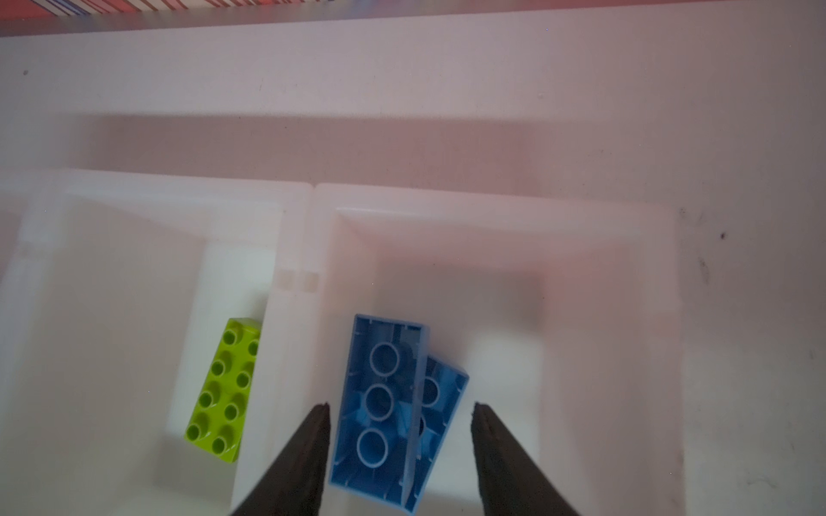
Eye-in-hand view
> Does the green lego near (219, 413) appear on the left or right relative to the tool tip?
left
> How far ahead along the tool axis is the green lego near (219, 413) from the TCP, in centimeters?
approx. 4.3 cm
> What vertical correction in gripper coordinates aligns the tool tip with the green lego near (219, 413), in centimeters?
5.2 cm down
